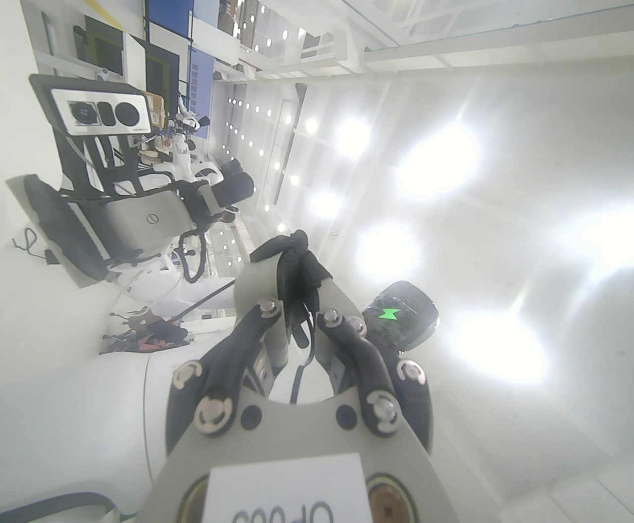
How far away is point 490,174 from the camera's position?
11.261 ft

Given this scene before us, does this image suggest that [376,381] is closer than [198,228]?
Yes

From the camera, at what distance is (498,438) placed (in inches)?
122.52

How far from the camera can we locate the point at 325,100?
17.684 ft

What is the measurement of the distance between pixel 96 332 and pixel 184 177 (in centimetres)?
217.4

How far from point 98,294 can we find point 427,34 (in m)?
6.627

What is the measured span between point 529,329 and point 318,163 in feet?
16.384

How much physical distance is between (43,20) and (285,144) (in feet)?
16.475

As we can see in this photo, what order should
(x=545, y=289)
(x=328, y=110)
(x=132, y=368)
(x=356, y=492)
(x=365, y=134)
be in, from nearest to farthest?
(x=356, y=492) → (x=132, y=368) → (x=545, y=289) → (x=365, y=134) → (x=328, y=110)

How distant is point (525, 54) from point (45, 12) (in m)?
5.383

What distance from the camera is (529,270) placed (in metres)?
3.139

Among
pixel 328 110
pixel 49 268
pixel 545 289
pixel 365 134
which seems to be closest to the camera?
pixel 49 268

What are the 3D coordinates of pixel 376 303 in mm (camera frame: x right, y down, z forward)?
(203, 123, 625)

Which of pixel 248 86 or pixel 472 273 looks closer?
pixel 472 273

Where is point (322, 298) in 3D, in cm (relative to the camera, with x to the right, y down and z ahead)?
(0.9, 1.9, 10.6)

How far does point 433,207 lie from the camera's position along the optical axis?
3.889 meters

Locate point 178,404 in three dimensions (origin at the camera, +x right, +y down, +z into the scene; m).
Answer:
(-0.038, 0.043, 0.066)

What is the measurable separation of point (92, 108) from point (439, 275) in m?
4.405

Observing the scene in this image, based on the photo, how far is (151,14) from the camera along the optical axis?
3.842 meters

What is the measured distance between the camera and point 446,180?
3.785 metres

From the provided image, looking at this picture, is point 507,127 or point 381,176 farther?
point 381,176

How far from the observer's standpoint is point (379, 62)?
446.1 cm

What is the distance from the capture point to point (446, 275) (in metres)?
3.743
